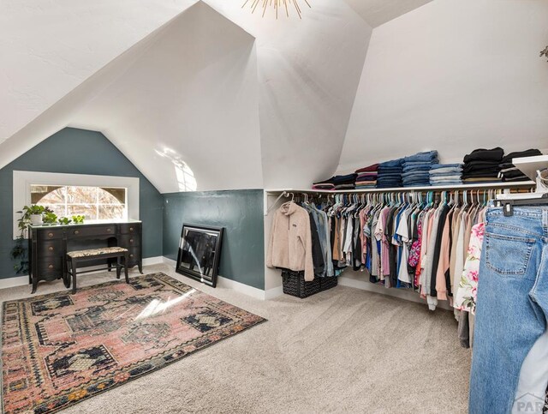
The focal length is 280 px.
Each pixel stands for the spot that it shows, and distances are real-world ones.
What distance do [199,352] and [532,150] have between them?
10.6 feet

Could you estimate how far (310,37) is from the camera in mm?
2414

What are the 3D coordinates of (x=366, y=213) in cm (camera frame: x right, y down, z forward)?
(109, 8, 325)

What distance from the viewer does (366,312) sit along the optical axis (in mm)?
3014

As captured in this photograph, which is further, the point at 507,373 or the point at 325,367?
the point at 325,367

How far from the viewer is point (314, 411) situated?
5.26 ft

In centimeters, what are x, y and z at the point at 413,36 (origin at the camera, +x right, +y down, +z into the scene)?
(133, -163, 263)

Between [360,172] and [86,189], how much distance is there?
451 centimetres

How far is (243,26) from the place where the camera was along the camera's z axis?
2117 mm

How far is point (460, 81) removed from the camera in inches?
104

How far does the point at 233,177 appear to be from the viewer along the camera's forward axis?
363 cm

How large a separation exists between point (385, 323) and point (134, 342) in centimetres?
234

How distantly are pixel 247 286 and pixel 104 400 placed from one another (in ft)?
6.74

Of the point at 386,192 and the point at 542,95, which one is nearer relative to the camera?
the point at 542,95

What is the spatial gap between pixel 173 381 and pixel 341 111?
3155 millimetres

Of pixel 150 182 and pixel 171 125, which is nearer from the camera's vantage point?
pixel 171 125

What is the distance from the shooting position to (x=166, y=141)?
12.6 ft

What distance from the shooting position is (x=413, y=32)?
2607 millimetres

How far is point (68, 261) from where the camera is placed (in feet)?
12.8

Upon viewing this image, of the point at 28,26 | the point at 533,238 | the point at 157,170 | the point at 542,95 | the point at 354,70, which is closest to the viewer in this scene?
the point at 533,238

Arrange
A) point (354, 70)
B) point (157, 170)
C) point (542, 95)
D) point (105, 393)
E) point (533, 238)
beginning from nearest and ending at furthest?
point (533, 238) → point (105, 393) → point (542, 95) → point (354, 70) → point (157, 170)

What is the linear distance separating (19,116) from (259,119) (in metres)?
1.77

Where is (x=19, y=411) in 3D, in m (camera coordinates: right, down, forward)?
(-1.48, 1.18, 1.59)
